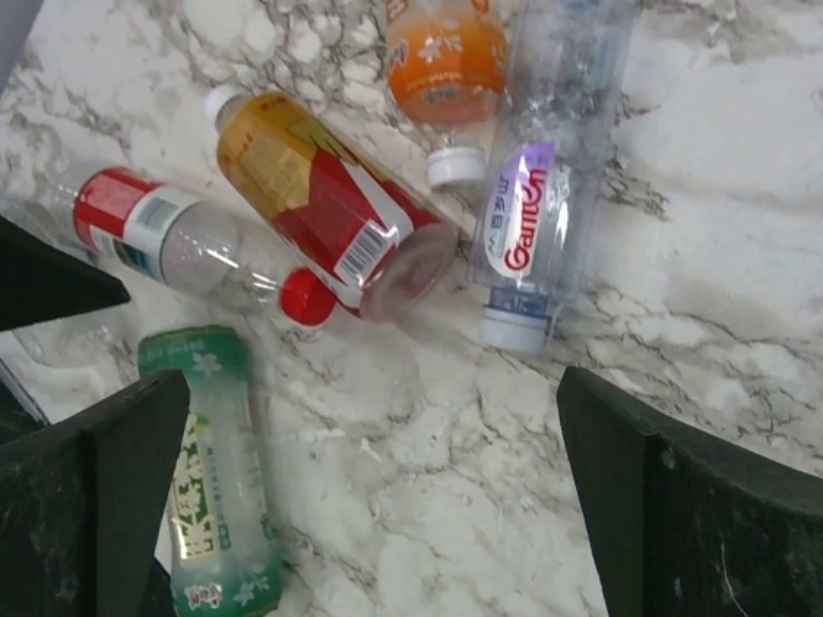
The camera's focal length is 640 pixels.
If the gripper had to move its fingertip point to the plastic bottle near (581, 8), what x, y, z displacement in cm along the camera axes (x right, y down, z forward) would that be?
(9.4, -15.7, 14.9)

